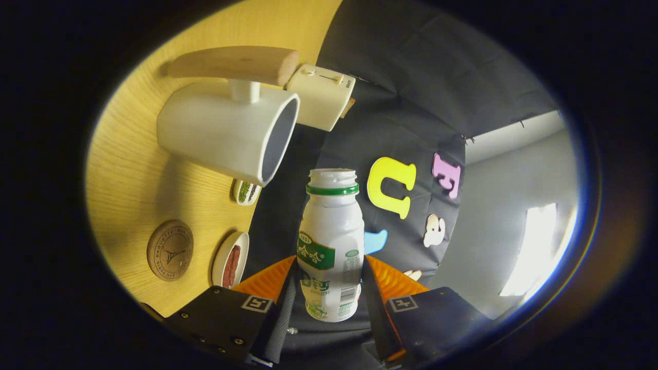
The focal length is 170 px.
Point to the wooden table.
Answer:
(133, 180)

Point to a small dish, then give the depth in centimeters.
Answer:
(247,192), 35.0 centimeters

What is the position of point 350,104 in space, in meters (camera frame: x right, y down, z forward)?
(0.064, -0.361, 0.534)

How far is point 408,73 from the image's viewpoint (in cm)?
70.4

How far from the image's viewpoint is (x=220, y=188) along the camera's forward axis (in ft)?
0.82

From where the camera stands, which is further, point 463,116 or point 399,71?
point 463,116

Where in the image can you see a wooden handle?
(234, 62)

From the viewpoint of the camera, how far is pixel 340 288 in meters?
0.11

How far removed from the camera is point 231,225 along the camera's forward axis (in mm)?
335

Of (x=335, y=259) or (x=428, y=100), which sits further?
(x=428, y=100)

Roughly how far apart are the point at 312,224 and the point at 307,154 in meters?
0.70

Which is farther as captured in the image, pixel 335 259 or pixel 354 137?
pixel 354 137

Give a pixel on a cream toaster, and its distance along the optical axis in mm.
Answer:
[321,96], 401 mm

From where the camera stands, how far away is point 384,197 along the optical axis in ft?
2.79

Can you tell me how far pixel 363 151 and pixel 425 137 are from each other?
1.763 feet

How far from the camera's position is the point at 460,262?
1166 mm

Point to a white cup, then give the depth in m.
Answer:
(226,131), 0.081 m

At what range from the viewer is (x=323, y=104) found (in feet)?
1.41

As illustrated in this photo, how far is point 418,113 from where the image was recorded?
3.220 feet

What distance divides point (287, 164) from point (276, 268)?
67.6 cm

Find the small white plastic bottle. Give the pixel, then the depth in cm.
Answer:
[330, 241], 10.2 cm

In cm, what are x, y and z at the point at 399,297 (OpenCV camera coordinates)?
(3.6, 6.6, 6.9)

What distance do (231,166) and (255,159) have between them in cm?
1.9
